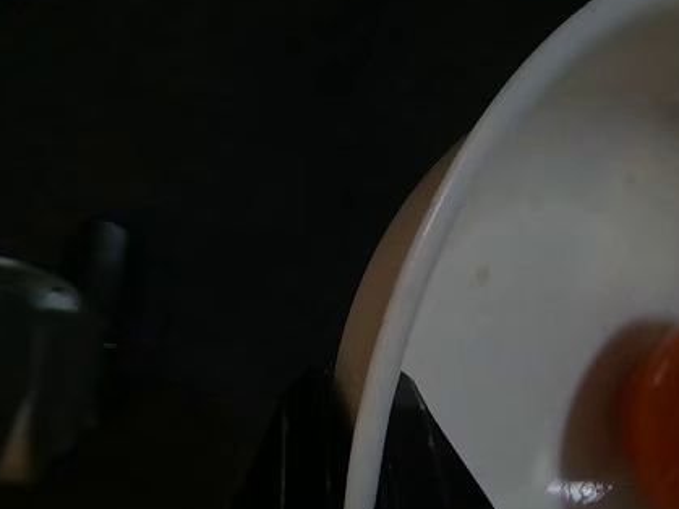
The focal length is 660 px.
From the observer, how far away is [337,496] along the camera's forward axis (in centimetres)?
7.1

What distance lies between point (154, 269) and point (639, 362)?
512 mm

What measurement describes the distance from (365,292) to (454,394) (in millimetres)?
46

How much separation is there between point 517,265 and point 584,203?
2.0cm

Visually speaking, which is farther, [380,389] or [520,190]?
[520,190]

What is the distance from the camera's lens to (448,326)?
121 millimetres

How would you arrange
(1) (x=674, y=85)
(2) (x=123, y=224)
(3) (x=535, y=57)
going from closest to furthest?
(3) (x=535, y=57), (1) (x=674, y=85), (2) (x=123, y=224)

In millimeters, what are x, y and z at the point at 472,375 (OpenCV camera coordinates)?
(25, 23, 126)

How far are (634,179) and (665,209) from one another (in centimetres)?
1.2

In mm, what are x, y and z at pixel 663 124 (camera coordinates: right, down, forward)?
(63, -25, 131)

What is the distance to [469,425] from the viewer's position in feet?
0.418

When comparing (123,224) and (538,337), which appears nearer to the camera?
(538,337)

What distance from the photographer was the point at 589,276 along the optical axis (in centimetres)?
13.9

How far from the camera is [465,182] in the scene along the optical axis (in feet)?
0.235

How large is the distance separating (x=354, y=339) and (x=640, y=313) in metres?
0.087

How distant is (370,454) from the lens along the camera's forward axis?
73 mm

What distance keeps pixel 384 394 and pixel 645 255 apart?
0.308 ft

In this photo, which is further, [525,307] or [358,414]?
[525,307]

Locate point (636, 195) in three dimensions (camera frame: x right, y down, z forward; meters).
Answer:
(0.061, -0.012, 0.140)

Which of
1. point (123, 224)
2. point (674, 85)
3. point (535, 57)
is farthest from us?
point (123, 224)

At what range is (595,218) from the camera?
5.40 inches

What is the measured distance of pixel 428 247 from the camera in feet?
0.237

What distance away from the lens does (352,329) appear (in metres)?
0.088
